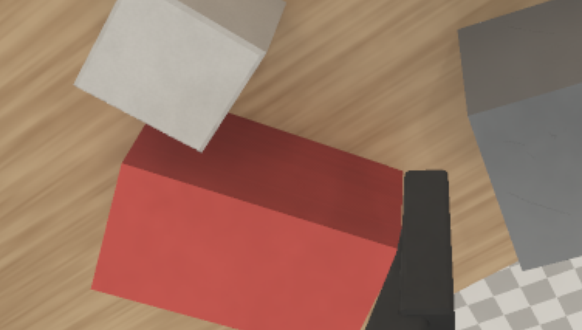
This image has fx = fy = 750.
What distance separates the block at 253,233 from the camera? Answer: roughly 20.3 cm
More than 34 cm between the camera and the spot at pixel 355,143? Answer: no
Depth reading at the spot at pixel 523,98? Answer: roughly 15.9 cm
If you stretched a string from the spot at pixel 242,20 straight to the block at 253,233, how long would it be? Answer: roughly 5.6 cm
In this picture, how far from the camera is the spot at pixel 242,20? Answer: roughly 18.4 cm
